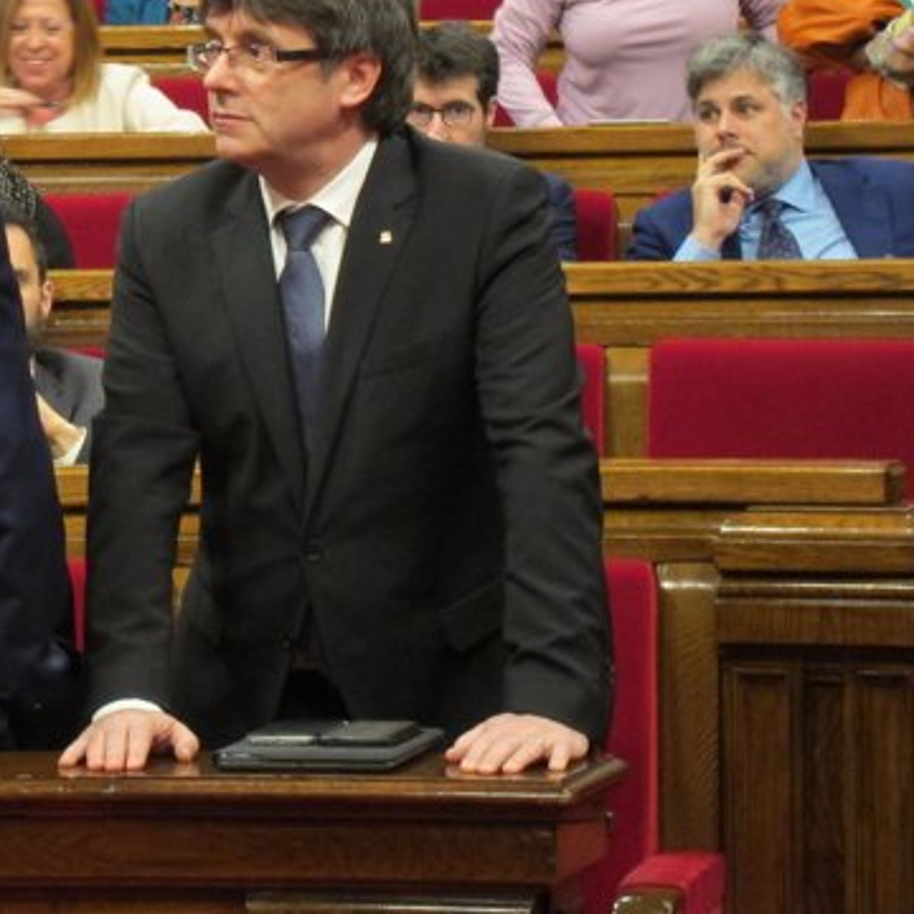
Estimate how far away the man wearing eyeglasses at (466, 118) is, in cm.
1003.1
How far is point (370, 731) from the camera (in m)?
4.605
